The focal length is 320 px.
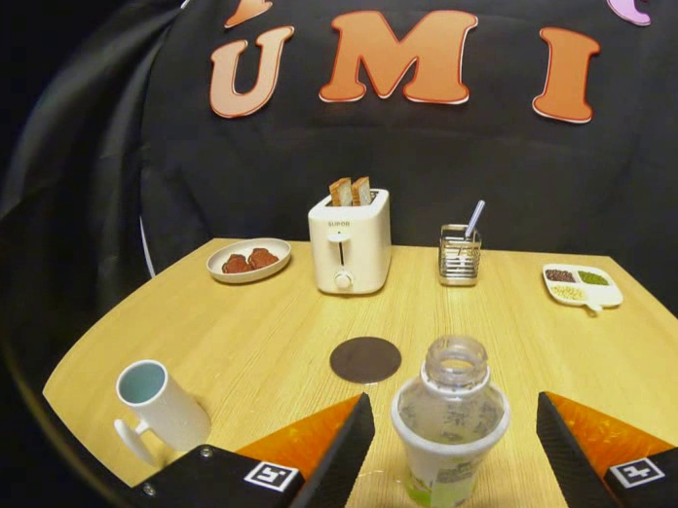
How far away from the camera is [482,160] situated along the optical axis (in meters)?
0.628

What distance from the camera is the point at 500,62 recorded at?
525mm

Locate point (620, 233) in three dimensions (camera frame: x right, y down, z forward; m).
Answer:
(0.672, -0.073, 0.558)

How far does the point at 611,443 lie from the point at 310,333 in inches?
16.41

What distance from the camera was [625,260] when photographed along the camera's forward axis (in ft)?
1.882

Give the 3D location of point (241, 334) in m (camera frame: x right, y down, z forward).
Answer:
(-0.158, 0.132, 0.463)

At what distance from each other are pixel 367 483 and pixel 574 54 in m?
0.947

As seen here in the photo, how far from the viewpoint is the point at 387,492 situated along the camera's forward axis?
8.28 inches

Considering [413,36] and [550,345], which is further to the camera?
[413,36]

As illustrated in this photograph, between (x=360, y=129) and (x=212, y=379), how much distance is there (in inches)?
25.14

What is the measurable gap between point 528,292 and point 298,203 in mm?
607

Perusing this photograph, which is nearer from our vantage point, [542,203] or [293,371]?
[293,371]

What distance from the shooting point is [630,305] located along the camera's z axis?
397 millimetres

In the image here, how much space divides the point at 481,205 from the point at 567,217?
0.835ft

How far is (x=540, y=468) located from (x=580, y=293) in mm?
383

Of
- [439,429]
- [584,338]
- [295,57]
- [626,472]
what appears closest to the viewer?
[626,472]

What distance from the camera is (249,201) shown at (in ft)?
2.935

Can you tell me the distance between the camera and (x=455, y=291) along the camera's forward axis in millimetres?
517

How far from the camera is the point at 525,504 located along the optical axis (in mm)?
158

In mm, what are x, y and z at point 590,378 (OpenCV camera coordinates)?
(301, 185, 279)

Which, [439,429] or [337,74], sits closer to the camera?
[439,429]

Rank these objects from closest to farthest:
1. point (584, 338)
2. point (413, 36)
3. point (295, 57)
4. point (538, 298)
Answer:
point (584, 338) → point (538, 298) → point (413, 36) → point (295, 57)

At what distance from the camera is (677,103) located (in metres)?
0.361
